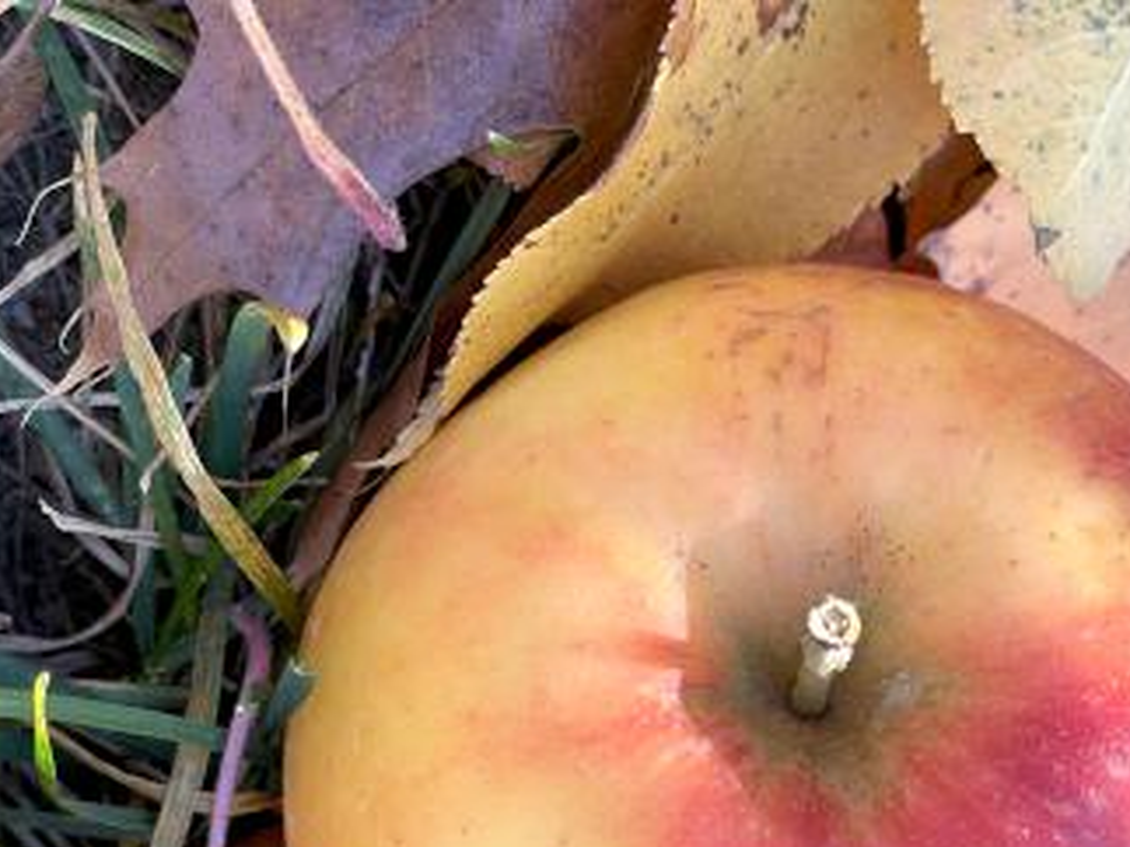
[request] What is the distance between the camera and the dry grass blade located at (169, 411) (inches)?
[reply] around 10.4in
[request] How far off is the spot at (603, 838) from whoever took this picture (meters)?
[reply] around 0.247m
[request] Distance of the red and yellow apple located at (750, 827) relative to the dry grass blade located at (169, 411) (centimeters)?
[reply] around 5.6cm
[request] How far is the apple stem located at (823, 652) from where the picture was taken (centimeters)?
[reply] around 24.9cm
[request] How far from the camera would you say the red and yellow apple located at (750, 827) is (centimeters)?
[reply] around 24.8cm
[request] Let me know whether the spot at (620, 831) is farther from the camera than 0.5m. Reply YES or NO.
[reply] NO
